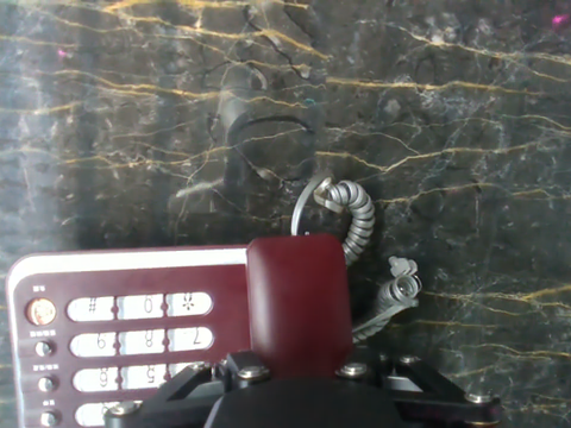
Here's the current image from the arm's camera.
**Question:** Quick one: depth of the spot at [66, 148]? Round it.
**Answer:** 0.29 m

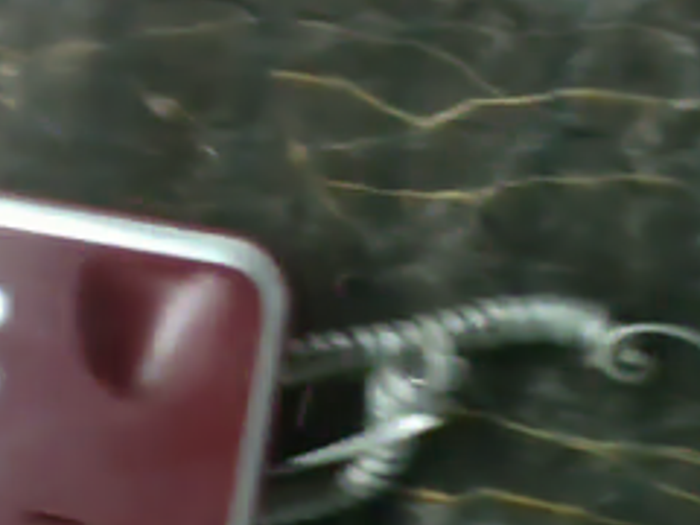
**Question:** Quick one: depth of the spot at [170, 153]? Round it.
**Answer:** 0.35 m

